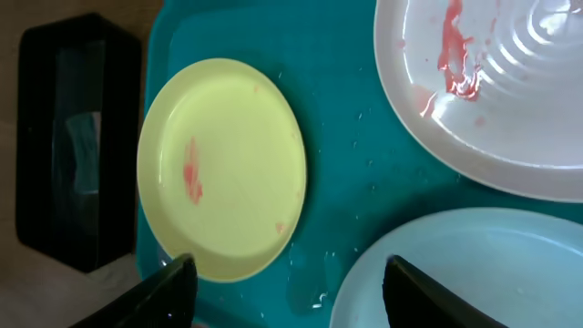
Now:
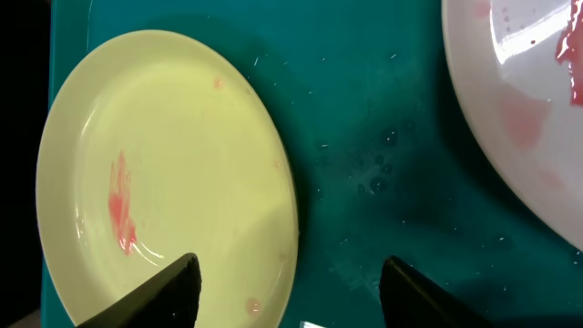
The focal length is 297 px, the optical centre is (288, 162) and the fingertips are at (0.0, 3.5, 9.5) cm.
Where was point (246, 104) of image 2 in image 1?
[274, 101]
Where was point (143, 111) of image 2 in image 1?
[208, 109]
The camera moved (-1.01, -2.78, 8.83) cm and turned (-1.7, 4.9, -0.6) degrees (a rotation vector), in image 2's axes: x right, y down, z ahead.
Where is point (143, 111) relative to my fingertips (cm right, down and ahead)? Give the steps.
Same point in image 1: (208, 109)
Lens distortion: small
Corrected for the turn = (208, 109) rotated by (1.7, -4.9, 0.6) degrees = (180, 97)
Disparity in x = 180 - 143 = 37 px
Pixels from centre = 180 - 288 = -108 px
Depth = (focal length * move right - pixels from centre * move ahead) / disparity = (297 * (-1.01) - (-108) * 8.83) / 37 = (-299.97 - (-953.64)) / 37 = 653.67 / 37 = 17.7 cm
Right of the camera = (x - centre x) * depth / focal length = (143 - 288) * 17.7 / 297 = -8.6 cm
Down from the camera = (y - centre y) * depth / focal length = (111 - 162) * 17.7 / 297 = -3.0 cm
From the fingertips = (right, down, depth) - fingertips = (-8.6, -3.0, 17.7) - (0.0, 3.5, 9.5) = (-8.6, -6.5, 8.2) cm
Would the fingertips close on that exact spot? no
